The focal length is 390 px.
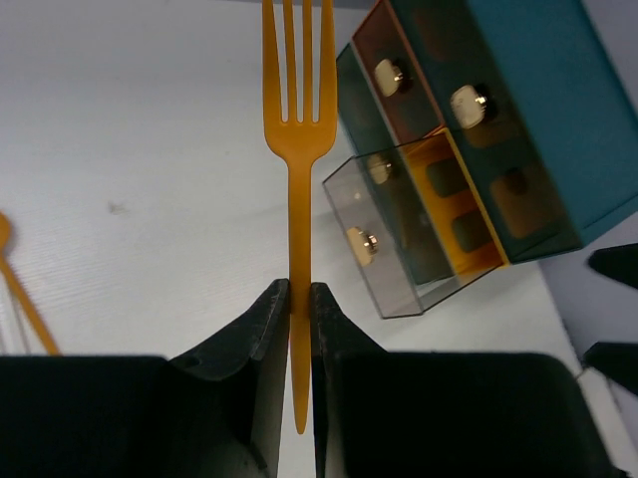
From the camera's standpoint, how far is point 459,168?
0.466 m

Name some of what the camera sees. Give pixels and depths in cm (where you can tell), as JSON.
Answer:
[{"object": "fork", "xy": [297, 149], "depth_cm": 12.6}, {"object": "pulled-out clear drawer", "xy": [419, 229]}]

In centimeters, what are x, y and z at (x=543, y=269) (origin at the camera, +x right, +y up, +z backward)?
(42.4, -4.5, -71.6)

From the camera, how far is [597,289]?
2.144 feet

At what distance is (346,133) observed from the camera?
0.549 metres

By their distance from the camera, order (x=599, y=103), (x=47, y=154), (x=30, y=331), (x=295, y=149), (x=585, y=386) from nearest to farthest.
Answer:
(x=295, y=149), (x=30, y=331), (x=47, y=154), (x=599, y=103), (x=585, y=386)

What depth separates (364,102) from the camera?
19.80 inches

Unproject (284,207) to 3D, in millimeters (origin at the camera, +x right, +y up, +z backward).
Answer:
(-37, 46, -479)

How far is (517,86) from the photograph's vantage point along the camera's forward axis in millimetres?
358

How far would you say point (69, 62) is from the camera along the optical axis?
40.5 cm

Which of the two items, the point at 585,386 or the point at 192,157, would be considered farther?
the point at 585,386

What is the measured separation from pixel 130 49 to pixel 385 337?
18.06 inches

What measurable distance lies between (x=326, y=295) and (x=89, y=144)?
37.6 cm

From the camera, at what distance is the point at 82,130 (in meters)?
0.395

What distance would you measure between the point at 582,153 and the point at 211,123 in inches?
15.72

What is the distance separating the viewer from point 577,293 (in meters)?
0.682

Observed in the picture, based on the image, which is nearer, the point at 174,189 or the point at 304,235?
the point at 304,235

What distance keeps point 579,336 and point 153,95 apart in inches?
31.02
